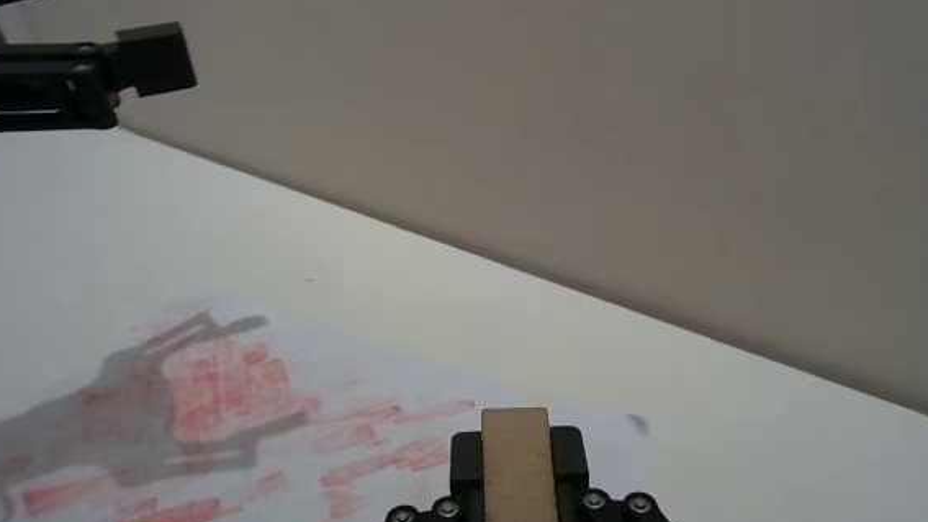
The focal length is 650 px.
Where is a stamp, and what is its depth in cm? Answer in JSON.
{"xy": [518, 495], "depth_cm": 14.8}
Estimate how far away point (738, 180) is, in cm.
34.4
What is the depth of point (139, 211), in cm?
48.6
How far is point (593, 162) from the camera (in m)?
0.388
